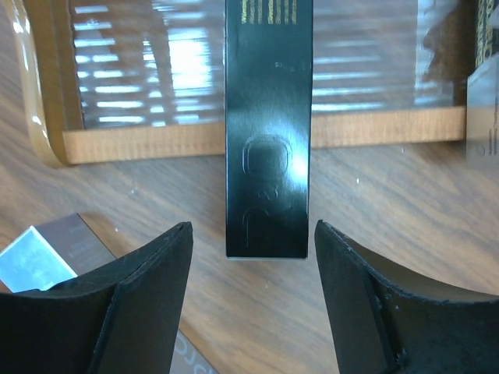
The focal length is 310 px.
Would shifting the dark grey toothpaste to the right, in the camera's view, reduce its clearance from the ribbed tier?
A. yes
B. no
-> B
Considering only the ribbed tier and the dark grey toothpaste, is the dark grey toothpaste in the foreground or the background?
A. the foreground
B. the background
-> A
Suppose a sound pulse were emitted from the camera. Which would it hit sooner, the dark grey toothpaste or the ribbed tier?
A. the ribbed tier
B. the dark grey toothpaste
-> B
Suppose the robot wants the ribbed tier to leave its view as fast as possible. Should it rotate the camera right or left?
A. left
B. right
-> B
Splitting the photo down the middle, which half would be safe to throw away if the part of the silver carton near <35, 252> is needed, left or right?
A. left
B. right
-> B
